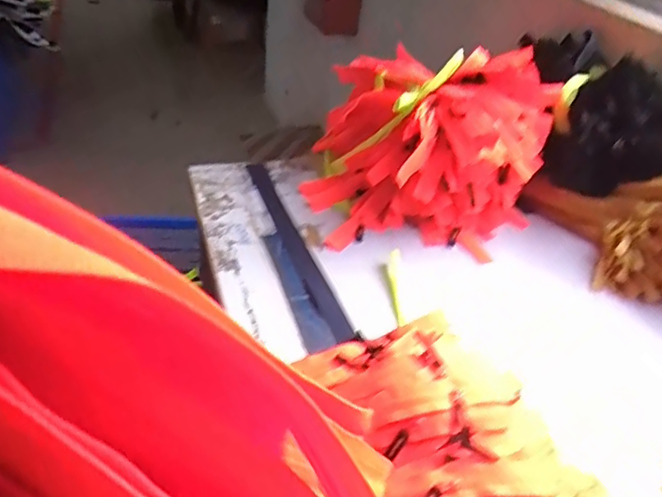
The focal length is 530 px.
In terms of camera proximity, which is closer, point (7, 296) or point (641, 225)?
point (7, 296)

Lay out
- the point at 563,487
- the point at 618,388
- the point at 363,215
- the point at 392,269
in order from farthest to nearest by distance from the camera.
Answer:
the point at 363,215, the point at 392,269, the point at 618,388, the point at 563,487

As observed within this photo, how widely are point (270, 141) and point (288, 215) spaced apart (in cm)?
195.7

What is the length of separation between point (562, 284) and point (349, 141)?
1.552ft

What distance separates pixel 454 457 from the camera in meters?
0.548

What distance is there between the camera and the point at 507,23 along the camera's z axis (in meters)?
2.060

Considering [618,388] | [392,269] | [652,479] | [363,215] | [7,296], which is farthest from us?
[363,215]

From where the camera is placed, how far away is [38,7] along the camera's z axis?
221.3 cm

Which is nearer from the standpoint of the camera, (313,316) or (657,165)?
(313,316)

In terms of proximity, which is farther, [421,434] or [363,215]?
[363,215]

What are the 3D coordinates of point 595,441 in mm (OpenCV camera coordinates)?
(324, 236, 647)

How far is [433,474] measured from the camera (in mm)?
537

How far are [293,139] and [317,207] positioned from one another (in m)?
1.857

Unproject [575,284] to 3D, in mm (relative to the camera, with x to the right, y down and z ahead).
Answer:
(408, 60, 884)

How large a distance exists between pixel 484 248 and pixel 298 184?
0.372 m

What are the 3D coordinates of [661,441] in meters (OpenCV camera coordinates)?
(0.415, 0.242, 0.665)

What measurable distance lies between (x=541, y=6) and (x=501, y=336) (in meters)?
1.656

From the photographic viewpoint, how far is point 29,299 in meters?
0.063

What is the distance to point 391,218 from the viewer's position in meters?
0.973

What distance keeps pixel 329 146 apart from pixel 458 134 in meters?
0.292

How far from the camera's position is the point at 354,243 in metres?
0.908

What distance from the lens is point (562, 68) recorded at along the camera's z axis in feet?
3.843

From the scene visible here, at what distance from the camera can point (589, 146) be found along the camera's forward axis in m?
0.941
